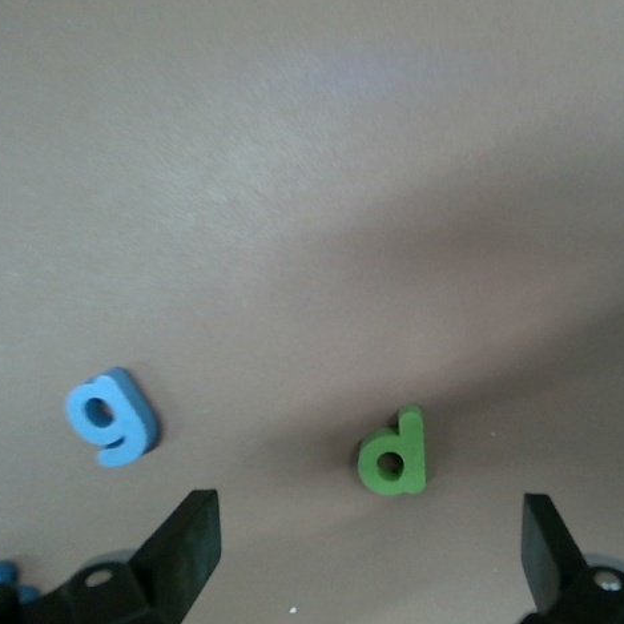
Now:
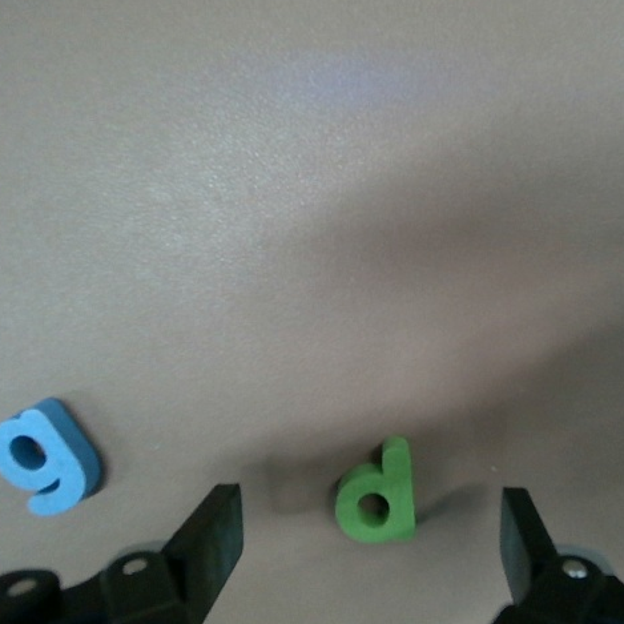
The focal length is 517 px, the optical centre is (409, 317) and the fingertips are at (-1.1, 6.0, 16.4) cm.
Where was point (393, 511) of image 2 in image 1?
[407, 467]
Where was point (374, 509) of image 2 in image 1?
[390, 465]
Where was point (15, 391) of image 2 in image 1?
[88, 360]
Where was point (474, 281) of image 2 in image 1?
[480, 274]
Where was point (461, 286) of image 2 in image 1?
[469, 278]
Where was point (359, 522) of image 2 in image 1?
[378, 476]
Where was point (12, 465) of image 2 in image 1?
[85, 422]
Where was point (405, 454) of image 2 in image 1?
[418, 419]
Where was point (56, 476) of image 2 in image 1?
[121, 434]
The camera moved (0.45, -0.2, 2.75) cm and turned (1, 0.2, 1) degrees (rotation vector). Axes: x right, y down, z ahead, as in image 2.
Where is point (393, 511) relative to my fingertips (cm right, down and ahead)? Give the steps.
In image 1: (407, 467)
Lens distortion: small
With the camera's turn undone = (407, 467) rotated by (-1, -0.2, -1) degrees = (408, 477)
Parallax in y = 477 - 511 = -34 px
Pixels from centre = 477 - 317 = 160 px
Depth = (focal length · move down - pixels from centre · move ahead) / parallax = (517 · (-0.2) - 160 · 2.75) / (-34) = (-103.4 - 440) / (-34) = -543.4 / (-34) = 16.0 cm
Right of the camera = (x - centre x) · depth / focal length = (393 - 409) · 16.0 / 517 = -0.5 cm
Down from the camera = (y - centre y) · depth / focal length = (511 - 317) · 16.0 / 517 = 6.0 cm
Offset = (right, down, depth) - fingertips = (-0.5, 6.0, 16.0) - (-1.1, 6.0, 16.4) = (0.6, 0.0, -0.4) cm
Between the fingers? yes
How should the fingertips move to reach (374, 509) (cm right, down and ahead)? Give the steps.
In image 1: (390, 465)
Lens distortion: small
With the camera's turn undone = (390, 465) rotated by (-1, -0.2, -1) degrees = (391, 475)
Parallax in y = 475 - 509 = -34 px
Pixels from centre = 475 - 317 = 158 px
Depth = (focal length · move down - pixels from centre · move ahead) / parallax = (517 · (-0.2) - 158 · 2.75) / (-34) = (-103.4 - 434.5) / (-34) = -537.9 / (-34) = 15.8 cm
Right of the camera = (x - centre x) · depth / focal length = (374 - 409) · 15.8 / 517 = -1.1 cm
Down from the camera = (y - centre y) · depth / focal length = (509 - 317) · 15.8 / 517 = 5.9 cm
Offset = (right, down, depth) - fingertips = (-1.1, 5.9, 15.8) - (-1.1, 6.0, 16.4) = (0.0, -0.1, -0.6) cm
Between the fingers? yes
